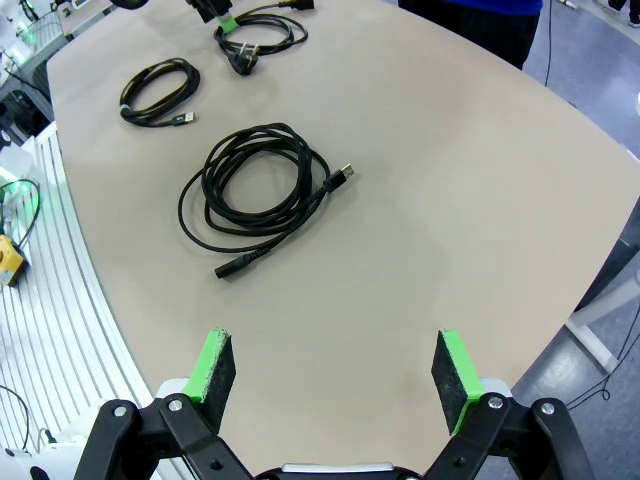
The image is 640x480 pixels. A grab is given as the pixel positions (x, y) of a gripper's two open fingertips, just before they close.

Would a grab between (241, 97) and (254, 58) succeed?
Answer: No

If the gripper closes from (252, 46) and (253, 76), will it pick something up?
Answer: Yes

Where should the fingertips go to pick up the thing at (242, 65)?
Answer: [[234, 78], [265, 43]]

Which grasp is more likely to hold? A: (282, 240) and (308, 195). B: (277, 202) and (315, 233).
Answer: B

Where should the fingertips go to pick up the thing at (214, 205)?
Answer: [[197, 224], [237, 200]]

